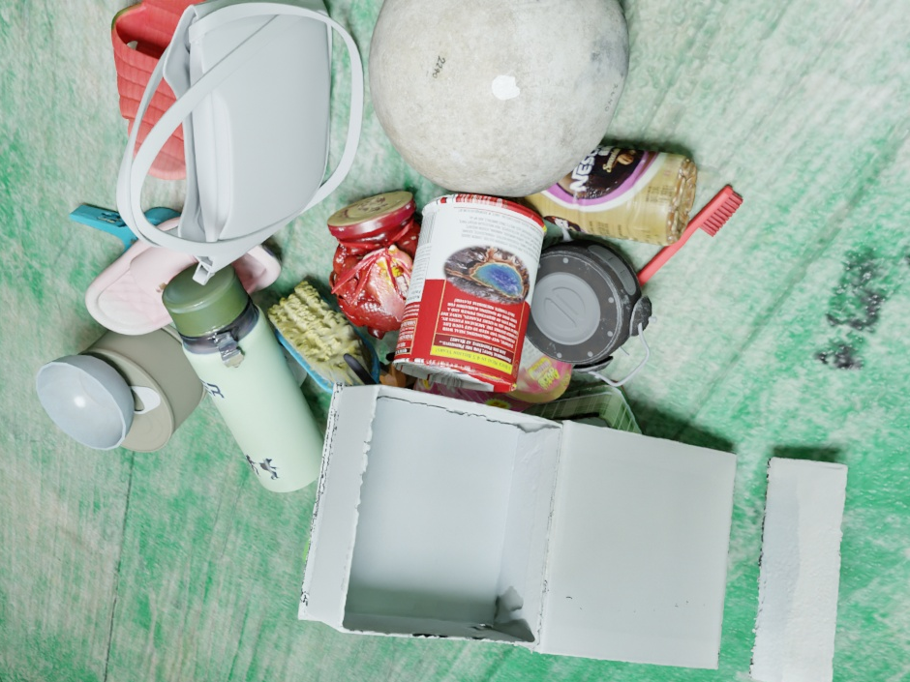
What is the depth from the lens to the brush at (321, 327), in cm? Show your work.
Opposite edges: (294, 288), (375, 383)
Actual span across the view ≈ 10.7 cm
Span in the image = √((375 − 294)² + (383 − 288)²) = 125 px
Focal length ≈ 890 px
Depth = focal length × actual span ÷ span in the image = 890 × 10.7 ÷ 125 = 76.2 cm
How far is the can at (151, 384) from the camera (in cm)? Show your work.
Opposite edges: (108, 331), (159, 449)
Actual span across the view ≈ 13.4 cm
Span in the image = √((159 − 108)² + (449 − 331)²) = 129 px
Depth = focal length × actual span ÷ span in the image = 890 × 13.4 ÷ 129 = 92.4 cm
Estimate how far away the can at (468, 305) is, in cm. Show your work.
Opposite edges: (489, 195), (451, 385)
Actual span across the view ≈ 13.4 cm
Span in the image = √((489 − 451)² + (385 − 195)²) = 194 px
Depth = focal length × actual span ÷ span in the image = 890 × 13.4 ÷ 194 = 61.5 cm
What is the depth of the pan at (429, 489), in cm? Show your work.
Opposite edges: (315, 508), (574, 510)
Actual span across the view ≈ 21.5 cm
Span in the image = √((574 − 315)² + (510 − 508)²) = 259 px
Depth = focal length × actual span ÷ span in the image = 890 × 21.5 ÷ 259 = 73.9 cm
